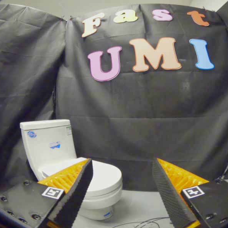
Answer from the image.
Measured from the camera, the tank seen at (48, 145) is 64.8 cm away.
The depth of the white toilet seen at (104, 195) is 40.1 cm.
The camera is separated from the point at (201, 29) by 59.1 cm.
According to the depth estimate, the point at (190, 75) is 68.8 cm from the camera.
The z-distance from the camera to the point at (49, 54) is 90.4 cm.
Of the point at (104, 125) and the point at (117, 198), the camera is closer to the point at (117, 198).
